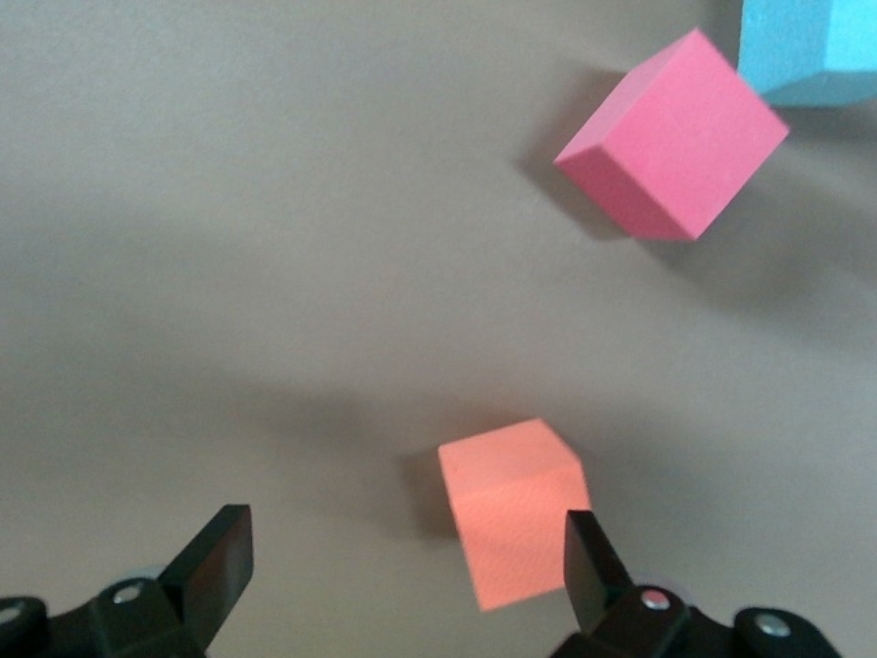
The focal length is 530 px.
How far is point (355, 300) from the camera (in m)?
0.270
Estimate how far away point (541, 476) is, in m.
0.227
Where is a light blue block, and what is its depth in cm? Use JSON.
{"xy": [809, 51], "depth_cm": 22.7}
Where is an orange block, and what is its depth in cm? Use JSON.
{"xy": [513, 479], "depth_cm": 22.9}
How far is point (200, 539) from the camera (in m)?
0.128
